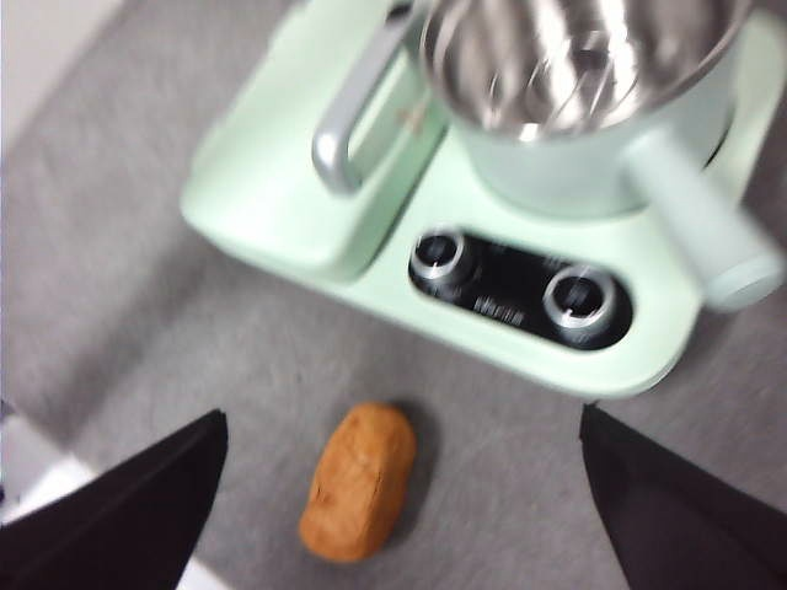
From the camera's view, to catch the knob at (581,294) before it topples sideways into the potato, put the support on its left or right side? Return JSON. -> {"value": "left"}
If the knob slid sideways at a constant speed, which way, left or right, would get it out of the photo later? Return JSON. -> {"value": "left"}
